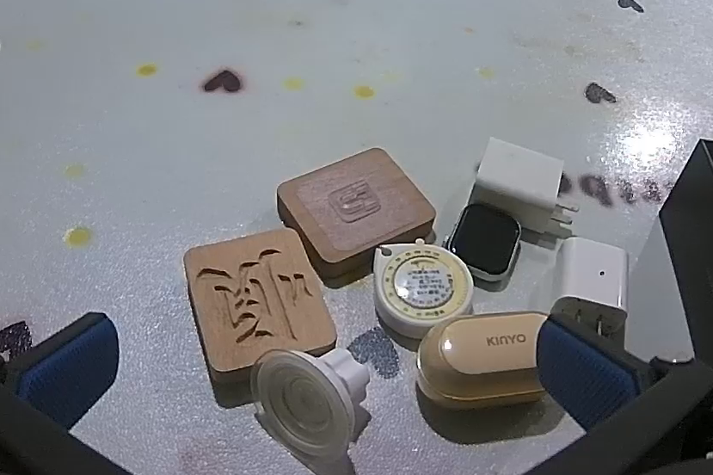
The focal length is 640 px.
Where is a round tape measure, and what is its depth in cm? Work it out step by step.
Location: (421, 281)
Edge pixels: (374, 290), (473, 290)
Size in pixels = 473 − 374 = 99 px
True size ≈ 5.1 cm
Depth = focal length × true size / size in pixels = 640 × 5.1 / 99 = 33.0 cm
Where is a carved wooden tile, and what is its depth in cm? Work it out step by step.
Location: (254, 289)
Edge pixels: (195, 319), (320, 281)
Size in pixels = √((320 − 195)² + (319 − 281)²) = 131 px
True size ≈ 6.4 cm
Depth = focal length × true size / size in pixels = 640 × 6.4 / 131 = 31.3 cm
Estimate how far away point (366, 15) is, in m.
0.520
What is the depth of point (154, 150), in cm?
40.1
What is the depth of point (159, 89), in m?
0.443
